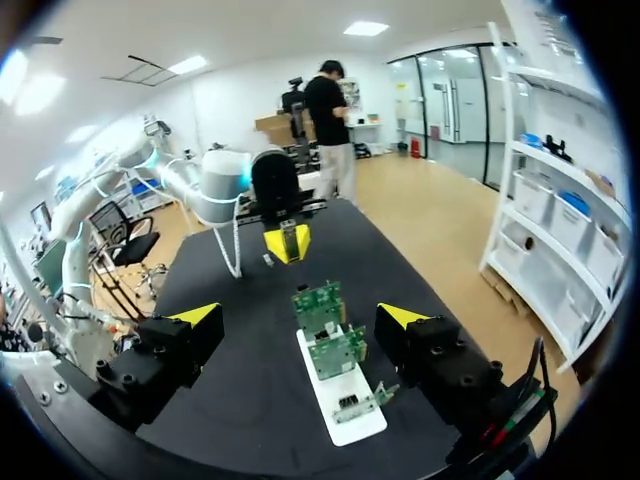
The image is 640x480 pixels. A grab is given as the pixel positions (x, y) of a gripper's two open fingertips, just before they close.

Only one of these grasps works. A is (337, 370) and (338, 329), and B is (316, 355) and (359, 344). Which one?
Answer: A

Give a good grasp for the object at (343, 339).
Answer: [[305, 358], [368, 339]]

